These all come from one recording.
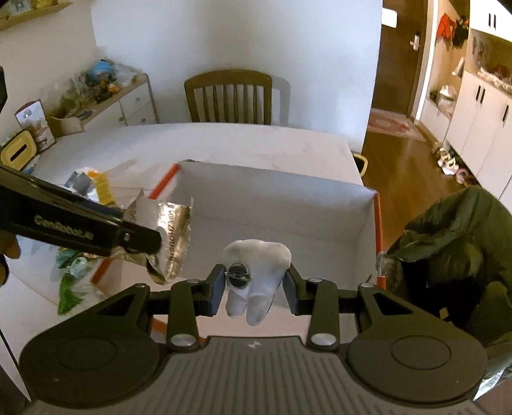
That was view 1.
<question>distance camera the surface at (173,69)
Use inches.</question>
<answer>42.7</answer>
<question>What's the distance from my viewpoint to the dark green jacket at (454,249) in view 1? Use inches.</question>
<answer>17.0</answer>
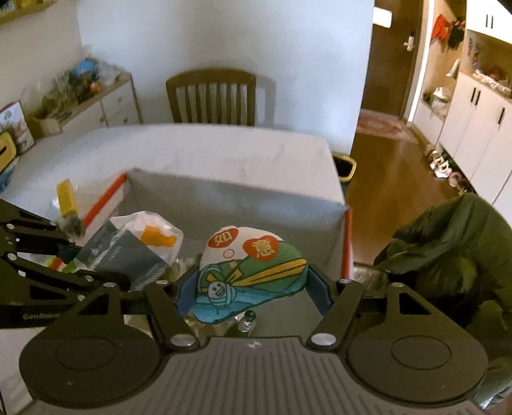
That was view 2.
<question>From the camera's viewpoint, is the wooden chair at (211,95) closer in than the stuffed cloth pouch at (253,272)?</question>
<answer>nope</answer>
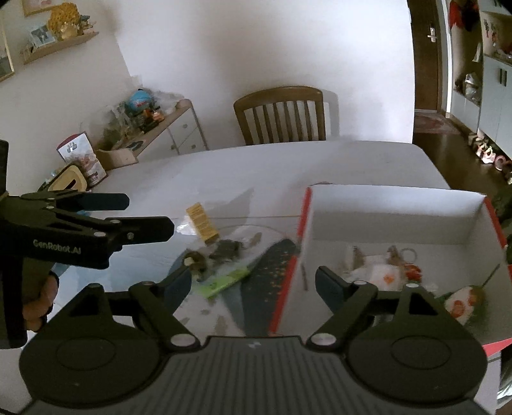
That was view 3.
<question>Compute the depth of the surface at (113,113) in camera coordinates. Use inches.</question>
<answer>39.6</answer>
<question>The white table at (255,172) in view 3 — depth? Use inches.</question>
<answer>22.1</answer>
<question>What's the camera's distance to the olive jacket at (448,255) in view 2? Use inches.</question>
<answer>16.0</answer>
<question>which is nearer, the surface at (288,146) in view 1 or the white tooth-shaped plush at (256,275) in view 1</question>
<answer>white tooth-shaped plush at (256,275) in view 1</answer>
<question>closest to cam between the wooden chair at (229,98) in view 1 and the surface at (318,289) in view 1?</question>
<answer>surface at (318,289) in view 1</answer>
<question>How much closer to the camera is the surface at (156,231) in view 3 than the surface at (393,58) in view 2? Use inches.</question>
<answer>66.3</answer>
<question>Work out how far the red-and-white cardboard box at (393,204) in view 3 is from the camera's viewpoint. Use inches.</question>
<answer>11.2</answer>
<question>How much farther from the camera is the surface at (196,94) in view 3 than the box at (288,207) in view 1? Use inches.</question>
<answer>34.8</answer>
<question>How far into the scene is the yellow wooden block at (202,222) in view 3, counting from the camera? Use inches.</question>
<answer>16.4</answer>
